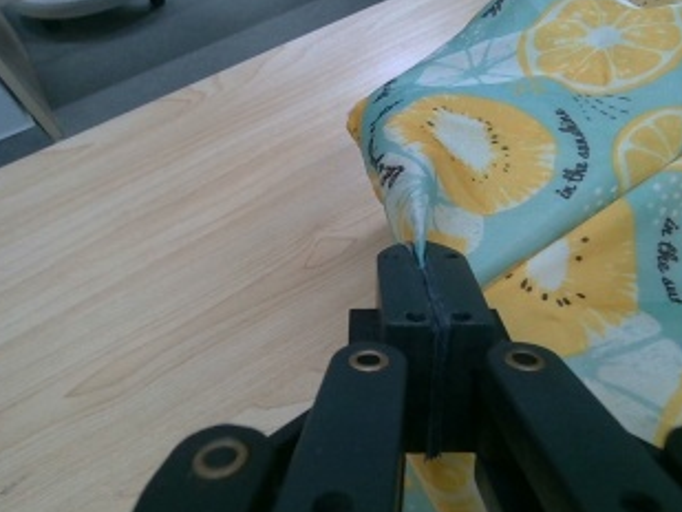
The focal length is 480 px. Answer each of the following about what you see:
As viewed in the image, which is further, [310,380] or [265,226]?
[265,226]

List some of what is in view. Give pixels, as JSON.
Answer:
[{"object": "cloth", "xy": [605, 157]}]

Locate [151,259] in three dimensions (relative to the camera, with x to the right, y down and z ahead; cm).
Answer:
(-10.3, 0.2, 26.8)

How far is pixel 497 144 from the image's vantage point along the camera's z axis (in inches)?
6.16

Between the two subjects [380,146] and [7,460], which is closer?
[380,146]

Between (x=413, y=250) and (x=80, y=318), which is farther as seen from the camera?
(x=80, y=318)

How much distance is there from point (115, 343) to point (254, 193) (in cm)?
11.0

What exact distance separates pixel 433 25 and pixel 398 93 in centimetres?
23.7

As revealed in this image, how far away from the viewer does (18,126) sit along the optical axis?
45.62 inches

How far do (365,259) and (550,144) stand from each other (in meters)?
0.118

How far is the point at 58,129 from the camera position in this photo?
4.006 feet

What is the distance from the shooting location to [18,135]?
3.825 ft

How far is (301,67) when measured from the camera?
351mm

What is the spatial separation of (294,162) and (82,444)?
18.4cm

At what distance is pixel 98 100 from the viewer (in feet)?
4.291

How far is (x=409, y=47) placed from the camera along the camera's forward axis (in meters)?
0.350

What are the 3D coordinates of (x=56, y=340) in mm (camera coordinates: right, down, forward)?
(-142, 42, 245)

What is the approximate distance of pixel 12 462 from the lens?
8.42 inches
